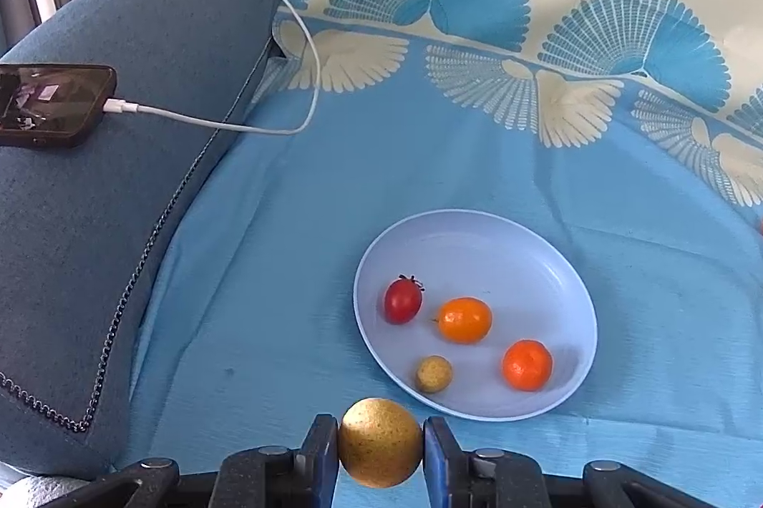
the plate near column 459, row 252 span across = 19 centimeters
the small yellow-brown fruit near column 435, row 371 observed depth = 36 centimeters
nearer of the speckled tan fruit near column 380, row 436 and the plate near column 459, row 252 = the speckled tan fruit
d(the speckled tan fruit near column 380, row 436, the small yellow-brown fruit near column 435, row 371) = 23 centimeters
